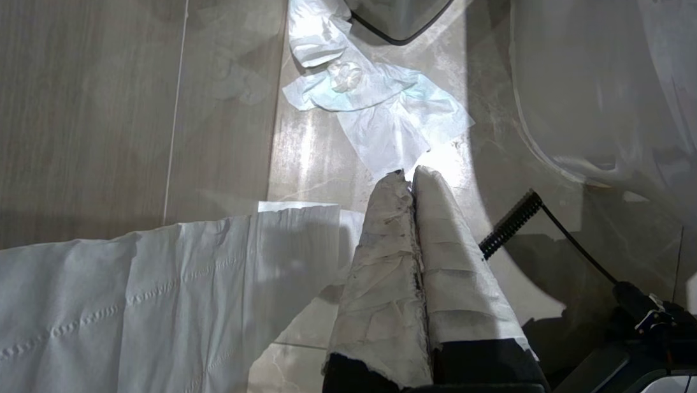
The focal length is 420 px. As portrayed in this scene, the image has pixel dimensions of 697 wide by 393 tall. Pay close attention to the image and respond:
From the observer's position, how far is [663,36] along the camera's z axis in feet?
0.857

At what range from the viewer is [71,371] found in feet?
0.364

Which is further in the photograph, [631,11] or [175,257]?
[631,11]

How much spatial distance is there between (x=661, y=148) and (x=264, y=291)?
32.9 centimetres

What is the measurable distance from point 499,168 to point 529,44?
17.2 cm

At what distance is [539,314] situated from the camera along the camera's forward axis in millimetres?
599

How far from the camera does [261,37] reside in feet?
1.714

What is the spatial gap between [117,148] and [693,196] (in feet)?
1.343

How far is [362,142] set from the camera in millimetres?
621

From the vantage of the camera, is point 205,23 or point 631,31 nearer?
point 631,31

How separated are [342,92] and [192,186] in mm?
293

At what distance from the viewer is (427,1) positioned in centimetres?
57.3

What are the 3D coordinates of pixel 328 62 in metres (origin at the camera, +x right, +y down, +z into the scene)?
(-0.027, -0.190, 0.600)

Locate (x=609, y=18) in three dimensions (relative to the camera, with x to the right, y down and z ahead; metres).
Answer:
(0.232, -0.158, 0.359)

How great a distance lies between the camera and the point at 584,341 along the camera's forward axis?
1.943ft

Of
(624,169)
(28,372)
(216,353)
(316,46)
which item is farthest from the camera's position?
(316,46)

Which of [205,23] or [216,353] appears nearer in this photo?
[216,353]

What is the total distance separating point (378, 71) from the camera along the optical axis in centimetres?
60.6

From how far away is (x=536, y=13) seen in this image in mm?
525

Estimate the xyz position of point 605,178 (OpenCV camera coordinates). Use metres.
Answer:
(0.336, -0.023, 0.525)

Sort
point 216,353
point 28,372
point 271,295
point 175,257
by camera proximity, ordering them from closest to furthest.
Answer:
point 28,372
point 175,257
point 216,353
point 271,295

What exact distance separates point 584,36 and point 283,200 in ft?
1.435

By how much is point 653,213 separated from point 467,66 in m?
0.354
